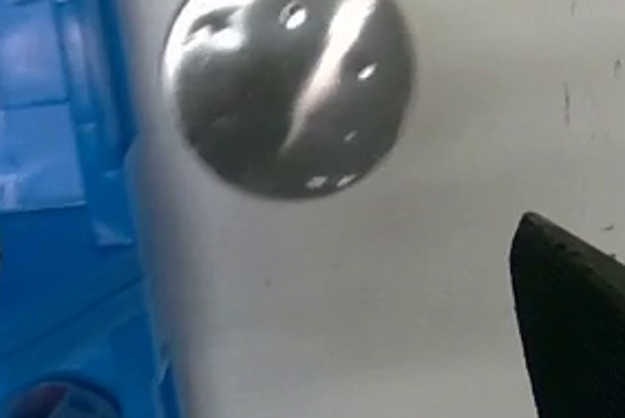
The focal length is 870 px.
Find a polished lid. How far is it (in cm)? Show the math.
Pixel: (288, 67)
Edge pixels: (162, 72), (414, 72)
Span in the image = 414 - 162 = 252 px
Real span ≈ 9.9 cm
Distance from the camera = focal length × real span / span in the image = 870 × 9.9 / 252 = 34.2 cm
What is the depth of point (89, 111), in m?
0.286
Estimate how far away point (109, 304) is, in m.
0.286
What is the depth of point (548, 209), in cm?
35.4
